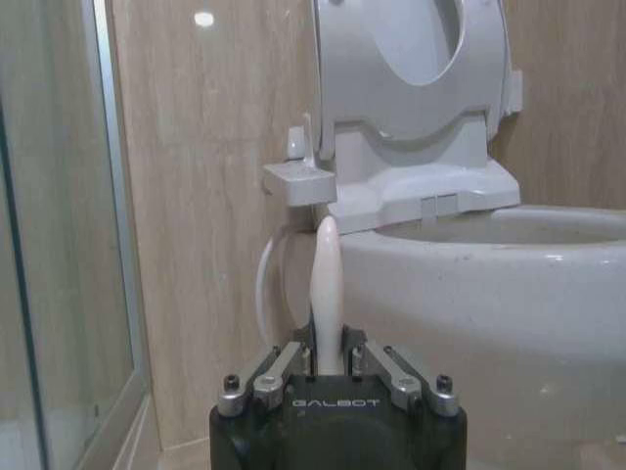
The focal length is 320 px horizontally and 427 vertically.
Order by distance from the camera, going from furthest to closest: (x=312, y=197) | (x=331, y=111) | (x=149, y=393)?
(x=149, y=393) → (x=331, y=111) → (x=312, y=197)

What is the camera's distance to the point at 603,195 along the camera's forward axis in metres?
0.739

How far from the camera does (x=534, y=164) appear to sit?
0.896 m

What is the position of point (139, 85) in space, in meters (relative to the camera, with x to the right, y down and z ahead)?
(-0.424, -0.286, 0.751)

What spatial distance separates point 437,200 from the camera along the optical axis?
0.545 meters

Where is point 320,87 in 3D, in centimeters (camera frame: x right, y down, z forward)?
(0.7, -19.1, 51.2)

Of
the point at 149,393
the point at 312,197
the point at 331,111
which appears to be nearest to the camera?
the point at 312,197

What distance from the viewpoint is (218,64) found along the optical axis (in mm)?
802

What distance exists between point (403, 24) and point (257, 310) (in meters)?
0.530

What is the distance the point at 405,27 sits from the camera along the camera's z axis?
0.643 meters

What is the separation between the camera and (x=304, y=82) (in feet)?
2.777

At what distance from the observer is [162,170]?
76.4 cm

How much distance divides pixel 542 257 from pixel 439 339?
106 mm

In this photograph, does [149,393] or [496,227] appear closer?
[496,227]

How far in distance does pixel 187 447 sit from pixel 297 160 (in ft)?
1.917

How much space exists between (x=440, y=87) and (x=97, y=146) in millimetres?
733

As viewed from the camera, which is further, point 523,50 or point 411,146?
point 523,50

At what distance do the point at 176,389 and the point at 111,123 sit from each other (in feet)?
1.610

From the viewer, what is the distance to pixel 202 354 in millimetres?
784

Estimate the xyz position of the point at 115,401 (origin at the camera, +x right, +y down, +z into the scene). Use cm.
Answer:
(-45.3, 26.7, 71.2)

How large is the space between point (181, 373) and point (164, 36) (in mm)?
620

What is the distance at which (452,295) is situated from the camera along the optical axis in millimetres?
301

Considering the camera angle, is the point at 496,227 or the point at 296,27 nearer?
the point at 496,227
